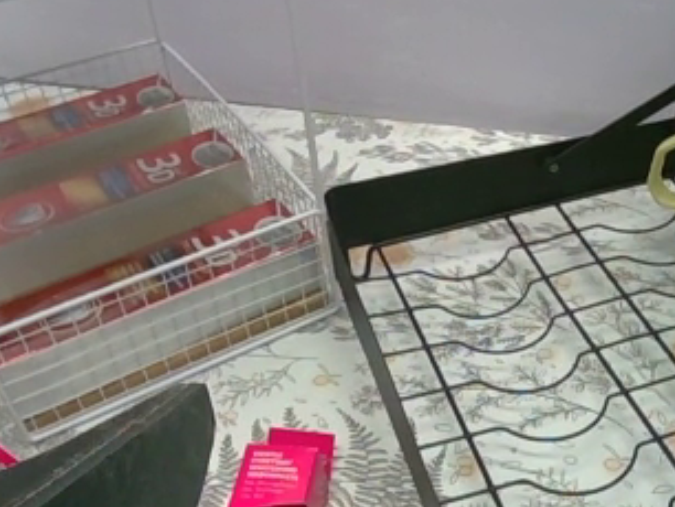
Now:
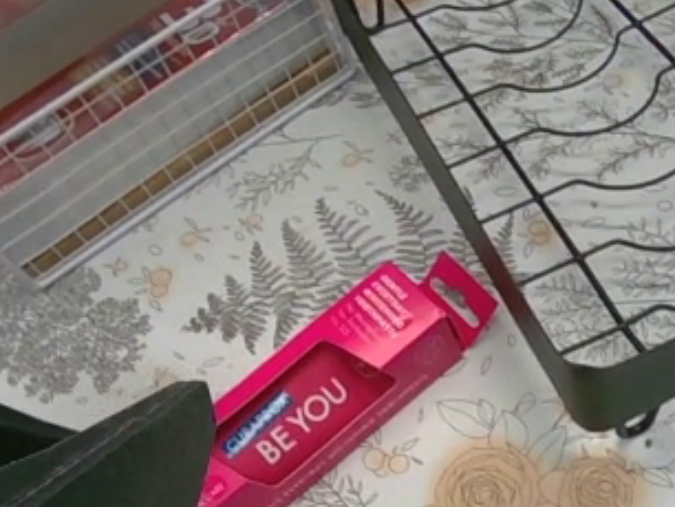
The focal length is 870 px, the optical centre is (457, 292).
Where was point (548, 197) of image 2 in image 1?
[476, 437]
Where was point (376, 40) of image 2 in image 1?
[360, 288]
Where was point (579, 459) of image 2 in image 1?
out of view
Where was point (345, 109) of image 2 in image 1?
[324, 338]
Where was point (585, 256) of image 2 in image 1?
[498, 489]
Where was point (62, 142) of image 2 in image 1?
[90, 323]
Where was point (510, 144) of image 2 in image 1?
[454, 390]
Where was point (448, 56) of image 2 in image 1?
[416, 311]
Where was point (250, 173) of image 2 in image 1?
[235, 376]
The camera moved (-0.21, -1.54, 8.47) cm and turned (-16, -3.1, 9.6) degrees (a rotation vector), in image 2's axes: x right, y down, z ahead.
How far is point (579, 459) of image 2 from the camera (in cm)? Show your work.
In image 1: out of view, so can't triangulate
Depth ≈ 32.7 cm
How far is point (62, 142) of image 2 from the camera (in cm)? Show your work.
In image 1: (90, 323)
Lens distortion: small
With the camera's turn undone = (90, 323) rotated by (16, 3.1, -9.6) degrees = (128, 137)
Disparity in x = 128 − 62 = 66 px
Pixels from centre = 128 − 457 = -329 px
Depth = (focal length × move right − pixels from centre × move ahead) ÷ disparity = (870 × (-0.21) − (-329) × 8.47) ÷ 66 = (-182.7 − (-2786.63)) ÷ 66 = 2603.93 ÷ 66 = 39.5 cm
